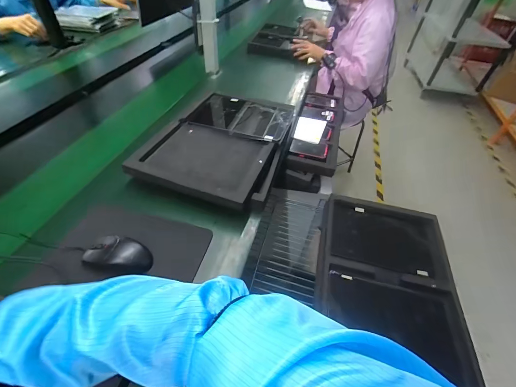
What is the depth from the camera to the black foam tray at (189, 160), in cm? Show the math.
Edge pixels: (142, 145), (261, 181)
Physical span across the view ≈ 29.5 cm
Span in the image = √((261 - 142)² + (181 - 145)²) = 124 px
Focal length ≈ 260 px
Depth = focal length × physical span / span in the image = 260 × 29.5 / 124 = 61.9 cm
